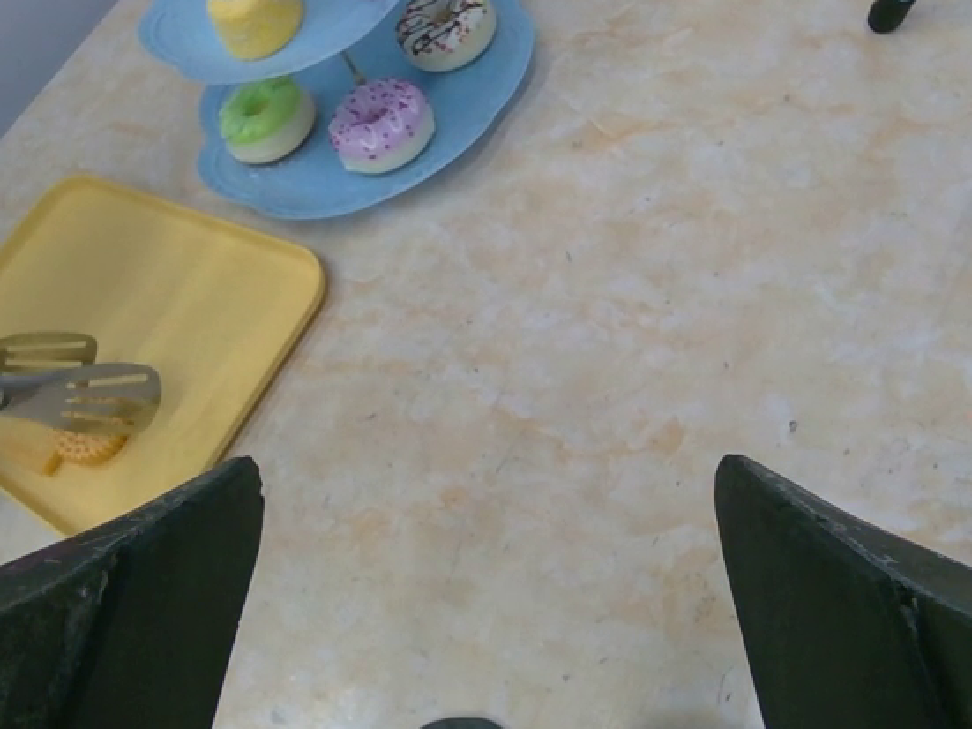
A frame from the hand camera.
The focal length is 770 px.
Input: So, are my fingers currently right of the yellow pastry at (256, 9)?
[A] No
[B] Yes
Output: [B]
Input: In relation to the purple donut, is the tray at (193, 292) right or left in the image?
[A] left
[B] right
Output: [A]
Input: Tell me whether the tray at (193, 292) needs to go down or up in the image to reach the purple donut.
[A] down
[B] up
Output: [B]
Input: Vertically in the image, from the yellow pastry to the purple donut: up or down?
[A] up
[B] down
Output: [B]
